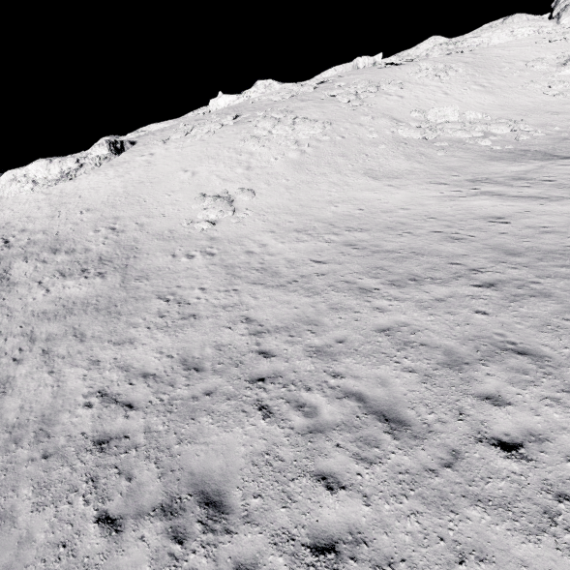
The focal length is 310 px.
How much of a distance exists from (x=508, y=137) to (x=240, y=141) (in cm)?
2158

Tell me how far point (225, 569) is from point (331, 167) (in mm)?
22622

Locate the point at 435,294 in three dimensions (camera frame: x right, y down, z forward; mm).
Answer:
(5123, 322, 10717)

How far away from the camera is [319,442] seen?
22.4 feet

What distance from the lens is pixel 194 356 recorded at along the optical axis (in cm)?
1002

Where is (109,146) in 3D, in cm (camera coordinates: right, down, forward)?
(-1888, -1488, 3264)

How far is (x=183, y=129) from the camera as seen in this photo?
110 feet

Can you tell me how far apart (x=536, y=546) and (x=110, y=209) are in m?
26.9

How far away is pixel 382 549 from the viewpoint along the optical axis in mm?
5118

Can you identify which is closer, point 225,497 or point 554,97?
point 225,497

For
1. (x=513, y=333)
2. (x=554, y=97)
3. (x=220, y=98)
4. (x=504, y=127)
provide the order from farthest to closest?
(x=220, y=98) → (x=554, y=97) → (x=504, y=127) → (x=513, y=333)

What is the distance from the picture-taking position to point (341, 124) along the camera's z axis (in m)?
27.7

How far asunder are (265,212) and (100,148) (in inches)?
965

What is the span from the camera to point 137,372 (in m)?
9.78

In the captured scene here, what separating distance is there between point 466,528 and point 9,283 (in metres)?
21.2

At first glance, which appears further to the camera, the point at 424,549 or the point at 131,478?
the point at 131,478

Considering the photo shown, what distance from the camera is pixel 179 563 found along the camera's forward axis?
5323 millimetres

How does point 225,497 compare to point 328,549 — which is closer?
point 328,549

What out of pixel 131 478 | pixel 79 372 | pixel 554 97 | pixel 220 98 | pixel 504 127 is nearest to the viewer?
pixel 131 478

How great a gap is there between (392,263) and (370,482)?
28.8 ft

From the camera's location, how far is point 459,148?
76.3 feet

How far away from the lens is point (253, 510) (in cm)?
587

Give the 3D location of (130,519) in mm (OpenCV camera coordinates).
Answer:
(-3064, 4610, 6041)
